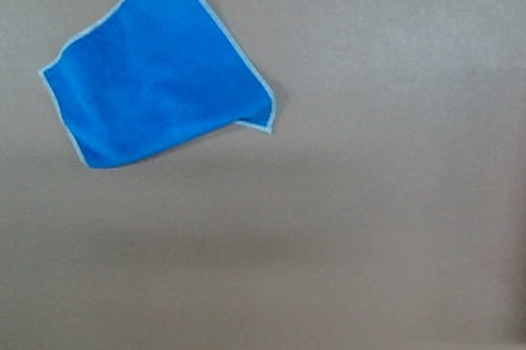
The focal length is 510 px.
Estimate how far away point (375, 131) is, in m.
0.588
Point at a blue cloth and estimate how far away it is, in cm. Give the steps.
Position in the image: (156, 76)
Endpoints: (77, 151), (232, 38)
Span in the image = sqrt((232 - 77)^2 + (151 - 38)^2) = 192 px
Actual span ≈ 22.9 cm
Distance = focal length * actual span / span in the image = 510 * 22.9 / 192 = 60.8 cm
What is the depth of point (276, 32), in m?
0.571
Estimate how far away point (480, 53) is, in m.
0.562
